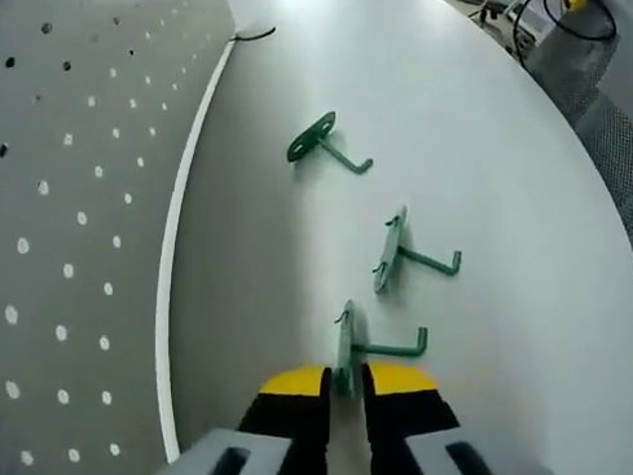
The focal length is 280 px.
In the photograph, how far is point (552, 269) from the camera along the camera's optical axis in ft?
0.397

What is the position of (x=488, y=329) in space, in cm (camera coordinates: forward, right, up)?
(11.7, 8.9, -4.9)

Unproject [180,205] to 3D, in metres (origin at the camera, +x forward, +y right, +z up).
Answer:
(0.176, -0.096, 0.023)

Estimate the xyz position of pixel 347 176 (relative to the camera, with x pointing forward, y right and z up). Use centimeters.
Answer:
(16.7, 1.9, 3.8)

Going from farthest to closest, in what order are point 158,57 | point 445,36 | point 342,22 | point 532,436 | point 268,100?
point 342,22 > point 445,36 > point 268,100 > point 158,57 > point 532,436

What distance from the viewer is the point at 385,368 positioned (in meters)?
0.097

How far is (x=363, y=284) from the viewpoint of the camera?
0.452ft

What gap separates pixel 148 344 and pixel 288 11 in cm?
46.9

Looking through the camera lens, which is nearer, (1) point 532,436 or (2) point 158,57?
(1) point 532,436

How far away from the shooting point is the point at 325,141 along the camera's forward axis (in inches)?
6.99

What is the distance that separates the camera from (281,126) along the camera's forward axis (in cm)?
19.5

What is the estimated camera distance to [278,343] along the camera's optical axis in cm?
13.1

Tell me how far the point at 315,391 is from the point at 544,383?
12.9 centimetres

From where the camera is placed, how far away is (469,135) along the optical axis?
6.71 inches

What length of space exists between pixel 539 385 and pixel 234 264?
0.188m

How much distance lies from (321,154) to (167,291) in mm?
133

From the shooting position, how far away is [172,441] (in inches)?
4.29

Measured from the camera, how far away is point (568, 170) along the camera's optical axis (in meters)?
0.147

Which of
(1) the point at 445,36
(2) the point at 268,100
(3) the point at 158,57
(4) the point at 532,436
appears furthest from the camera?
(1) the point at 445,36

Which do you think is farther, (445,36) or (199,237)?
(445,36)

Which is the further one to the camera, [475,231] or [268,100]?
[268,100]

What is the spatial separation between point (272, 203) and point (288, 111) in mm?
87

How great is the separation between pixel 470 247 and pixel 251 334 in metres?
0.129
